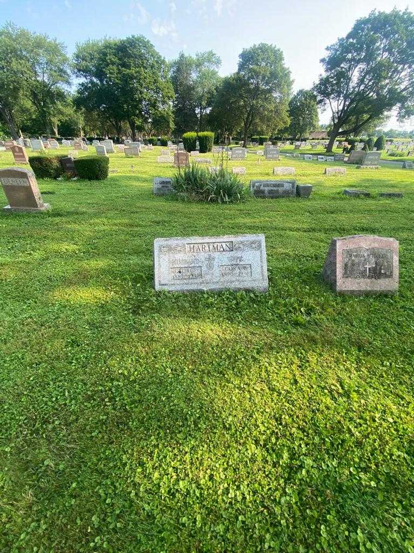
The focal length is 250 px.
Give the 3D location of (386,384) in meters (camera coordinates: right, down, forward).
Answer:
(1.53, 0.92, 2.14)

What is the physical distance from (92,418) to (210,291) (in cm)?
189

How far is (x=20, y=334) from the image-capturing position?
263 cm

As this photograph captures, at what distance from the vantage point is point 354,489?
4.99 ft

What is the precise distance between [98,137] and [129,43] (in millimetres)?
21984

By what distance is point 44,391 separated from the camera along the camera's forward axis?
206 cm

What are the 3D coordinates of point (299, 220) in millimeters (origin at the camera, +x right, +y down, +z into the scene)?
(2247, -1356, 6137)

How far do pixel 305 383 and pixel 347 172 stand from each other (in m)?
15.4

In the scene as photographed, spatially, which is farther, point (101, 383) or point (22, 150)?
point (22, 150)

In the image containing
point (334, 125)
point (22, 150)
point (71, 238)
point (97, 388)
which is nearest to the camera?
point (97, 388)

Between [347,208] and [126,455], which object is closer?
[126,455]

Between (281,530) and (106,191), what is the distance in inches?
362

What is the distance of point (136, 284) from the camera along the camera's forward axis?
3.49m

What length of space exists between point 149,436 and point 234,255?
88.3 inches

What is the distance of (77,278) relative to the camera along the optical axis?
3625 mm

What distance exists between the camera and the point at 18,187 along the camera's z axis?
606cm

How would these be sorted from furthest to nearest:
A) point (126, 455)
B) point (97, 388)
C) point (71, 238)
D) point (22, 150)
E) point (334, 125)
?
point (334, 125) → point (22, 150) → point (71, 238) → point (97, 388) → point (126, 455)

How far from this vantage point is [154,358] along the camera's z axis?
2383 millimetres

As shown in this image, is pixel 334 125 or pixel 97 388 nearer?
pixel 97 388

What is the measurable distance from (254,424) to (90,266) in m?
3.27

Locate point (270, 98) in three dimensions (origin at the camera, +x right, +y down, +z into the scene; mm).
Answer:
(9686, -27014, 38281)

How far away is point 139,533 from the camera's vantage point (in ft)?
4.45

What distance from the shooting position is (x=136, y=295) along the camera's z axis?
3279mm
